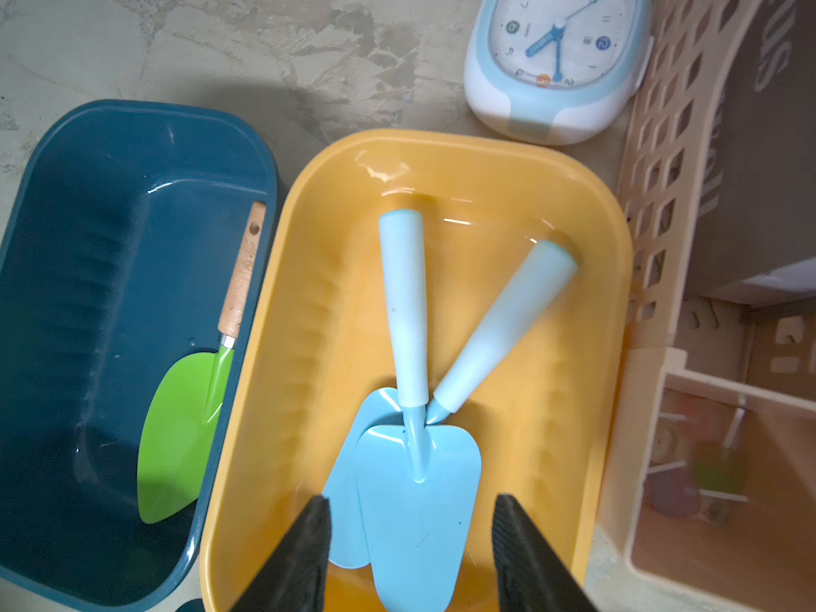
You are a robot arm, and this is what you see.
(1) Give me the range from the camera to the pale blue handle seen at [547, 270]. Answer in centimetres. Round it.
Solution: 19
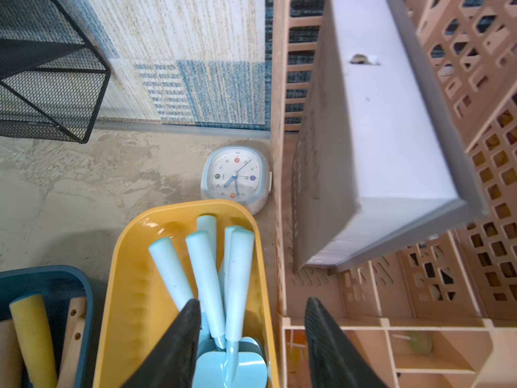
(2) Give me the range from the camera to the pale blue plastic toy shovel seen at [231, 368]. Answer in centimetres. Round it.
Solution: 22
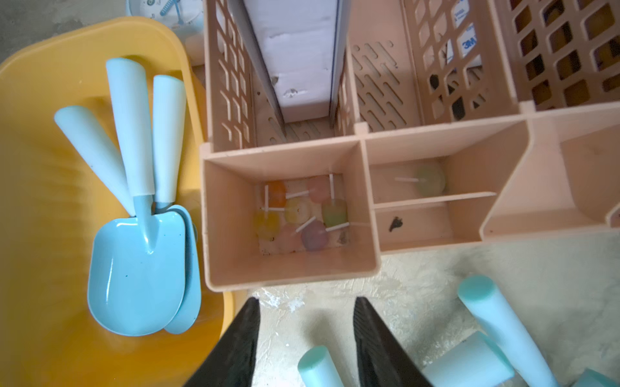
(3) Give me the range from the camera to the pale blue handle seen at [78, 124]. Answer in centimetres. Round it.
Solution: 18
